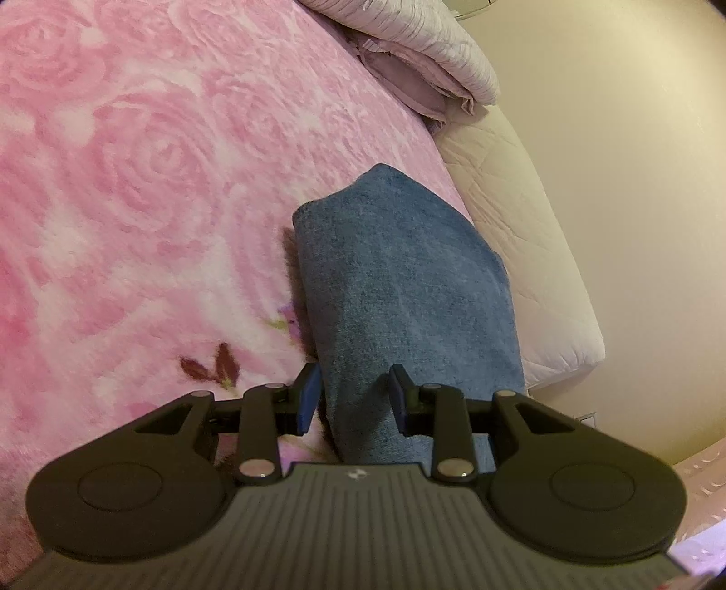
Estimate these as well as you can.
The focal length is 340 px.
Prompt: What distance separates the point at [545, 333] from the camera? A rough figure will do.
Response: 819 millimetres

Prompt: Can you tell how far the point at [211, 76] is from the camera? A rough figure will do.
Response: 203 millimetres

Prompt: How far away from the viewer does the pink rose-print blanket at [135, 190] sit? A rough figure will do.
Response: 126 millimetres

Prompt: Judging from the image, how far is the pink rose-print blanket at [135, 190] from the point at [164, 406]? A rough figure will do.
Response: 100 millimetres

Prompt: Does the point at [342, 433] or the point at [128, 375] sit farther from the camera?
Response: the point at [342, 433]

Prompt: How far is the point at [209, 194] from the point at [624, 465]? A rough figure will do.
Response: 205 millimetres

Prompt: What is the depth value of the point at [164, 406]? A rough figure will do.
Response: 85 millimetres

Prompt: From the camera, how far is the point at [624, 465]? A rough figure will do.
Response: 52 millimetres

